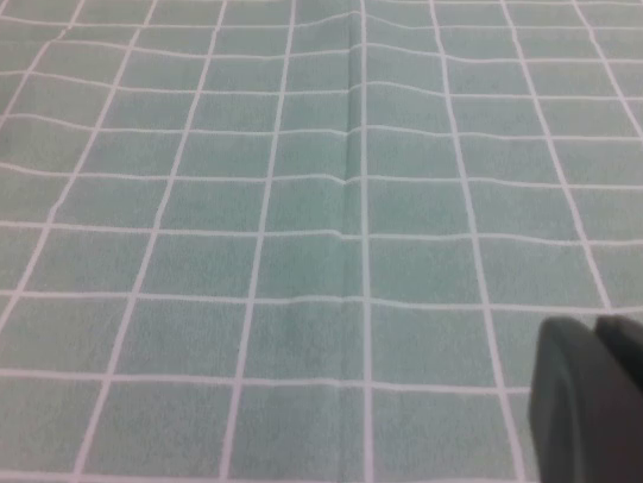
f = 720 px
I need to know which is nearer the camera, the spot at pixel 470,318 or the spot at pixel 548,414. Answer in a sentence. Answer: That's the spot at pixel 548,414.
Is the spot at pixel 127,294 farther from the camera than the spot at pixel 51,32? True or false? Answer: false
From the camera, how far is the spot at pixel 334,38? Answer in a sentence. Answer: The spot at pixel 334,38 sits about 452 mm away.
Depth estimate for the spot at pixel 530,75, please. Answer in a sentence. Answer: That's 421 mm.
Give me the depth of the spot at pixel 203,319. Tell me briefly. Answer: Roughly 284 mm from the viewpoint.
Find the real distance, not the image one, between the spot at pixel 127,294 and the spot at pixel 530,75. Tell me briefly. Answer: Estimated: 265 mm.
